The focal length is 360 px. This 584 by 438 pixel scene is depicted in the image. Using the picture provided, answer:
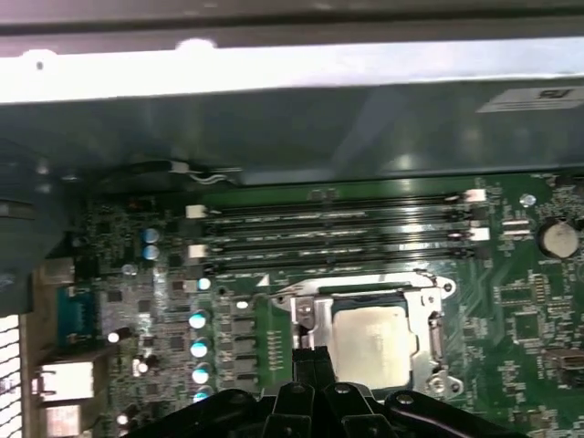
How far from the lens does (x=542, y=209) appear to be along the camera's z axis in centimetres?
20.9

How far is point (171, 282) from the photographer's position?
7.81 inches

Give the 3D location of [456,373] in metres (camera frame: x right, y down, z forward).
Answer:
(0.094, 0.085, 0.202)

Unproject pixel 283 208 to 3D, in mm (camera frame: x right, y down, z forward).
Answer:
(-4, -8, 202)

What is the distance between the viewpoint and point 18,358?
0.157 meters

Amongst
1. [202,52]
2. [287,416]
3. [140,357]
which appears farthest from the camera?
[140,357]

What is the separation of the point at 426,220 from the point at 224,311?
123 mm

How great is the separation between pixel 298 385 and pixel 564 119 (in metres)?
0.122

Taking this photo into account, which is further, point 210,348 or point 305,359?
point 210,348

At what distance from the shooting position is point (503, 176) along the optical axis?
209mm

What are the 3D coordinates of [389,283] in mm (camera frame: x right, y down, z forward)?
(55, 33, 200)

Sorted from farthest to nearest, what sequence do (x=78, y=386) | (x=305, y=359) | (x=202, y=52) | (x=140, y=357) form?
(x=140, y=357) → (x=78, y=386) → (x=305, y=359) → (x=202, y=52)

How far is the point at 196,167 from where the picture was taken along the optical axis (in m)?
0.165

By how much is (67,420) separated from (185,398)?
0.055 meters

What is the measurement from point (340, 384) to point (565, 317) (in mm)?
169

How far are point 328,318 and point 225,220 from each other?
0.077 m

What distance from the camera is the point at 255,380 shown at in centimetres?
19.5

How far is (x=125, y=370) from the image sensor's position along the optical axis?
0.195 meters

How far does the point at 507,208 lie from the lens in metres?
0.208

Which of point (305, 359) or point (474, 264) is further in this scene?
point (474, 264)

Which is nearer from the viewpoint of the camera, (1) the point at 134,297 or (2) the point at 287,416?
(2) the point at 287,416

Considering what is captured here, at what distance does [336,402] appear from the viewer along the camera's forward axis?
0.344 feet

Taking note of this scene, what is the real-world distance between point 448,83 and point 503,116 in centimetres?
6.8
